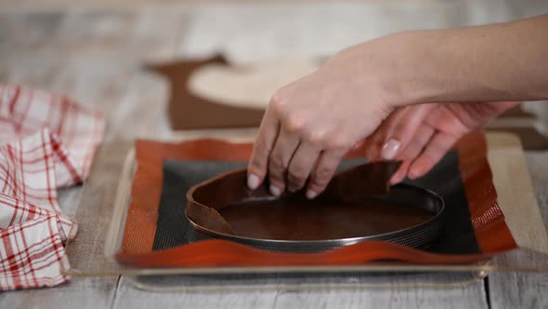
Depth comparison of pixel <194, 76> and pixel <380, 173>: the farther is pixel <194, 76>.
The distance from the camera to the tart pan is 886 millimeters.
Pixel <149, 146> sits 1002 millimeters from the camera.
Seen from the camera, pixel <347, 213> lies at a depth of 888 millimeters.
